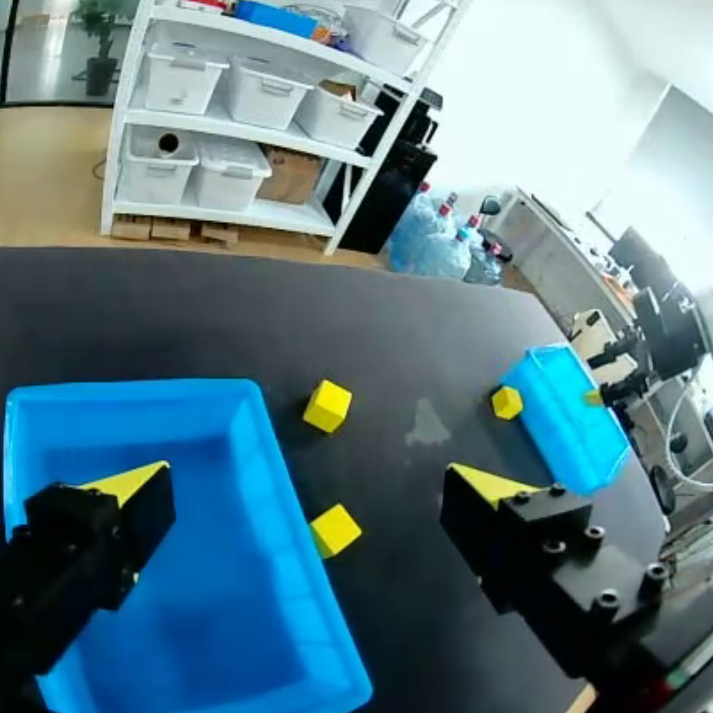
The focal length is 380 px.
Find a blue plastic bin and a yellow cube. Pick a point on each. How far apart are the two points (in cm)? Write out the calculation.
Blue plastic bin: at (580, 440), depth ≈ 37.3 cm
Yellow cube: at (328, 409), depth ≈ 31.7 cm
Offset across the image ≈ 34.2 cm
Depth offset = 37.3 − 31.7 = 5.6 cm
Distance = √(offset across the image² + depth offset²) = √(34.2² + 5.6²) = 34.7 cm
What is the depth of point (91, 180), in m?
1.58
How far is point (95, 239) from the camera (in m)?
1.35
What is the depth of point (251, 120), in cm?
125.0
